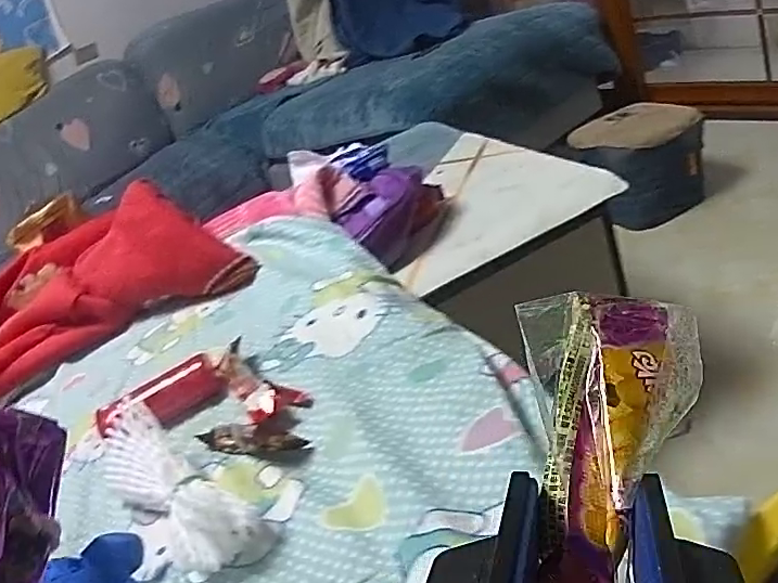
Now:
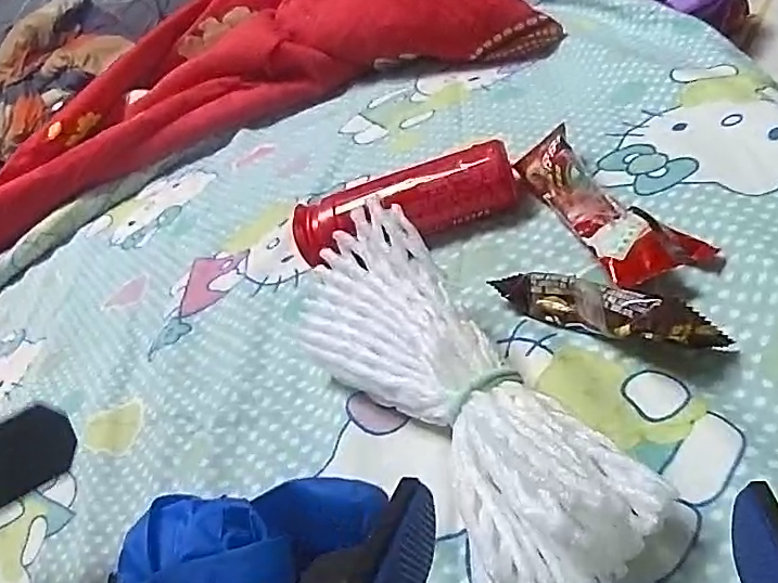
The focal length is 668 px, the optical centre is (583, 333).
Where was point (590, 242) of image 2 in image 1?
[245, 404]
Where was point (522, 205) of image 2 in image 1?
[222, 390]
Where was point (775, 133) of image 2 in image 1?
[361, 314]
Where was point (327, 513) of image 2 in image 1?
[114, 550]
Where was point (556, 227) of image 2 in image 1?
[234, 400]
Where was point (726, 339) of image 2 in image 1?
[306, 441]
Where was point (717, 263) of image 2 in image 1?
[309, 402]
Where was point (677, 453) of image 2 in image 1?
[276, 500]
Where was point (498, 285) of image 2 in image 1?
[201, 437]
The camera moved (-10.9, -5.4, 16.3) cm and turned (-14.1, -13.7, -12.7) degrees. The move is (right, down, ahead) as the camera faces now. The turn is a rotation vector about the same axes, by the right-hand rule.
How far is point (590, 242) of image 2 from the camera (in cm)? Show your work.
Same point in image 1: (245, 404)
Lens distortion: too large to triangulate
Depth by eye ≈ 22.9 cm
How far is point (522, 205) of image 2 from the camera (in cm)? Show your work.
Same point in image 1: (222, 390)
Lens distortion: too large to triangulate
Depth by eye ≈ 27.6 cm
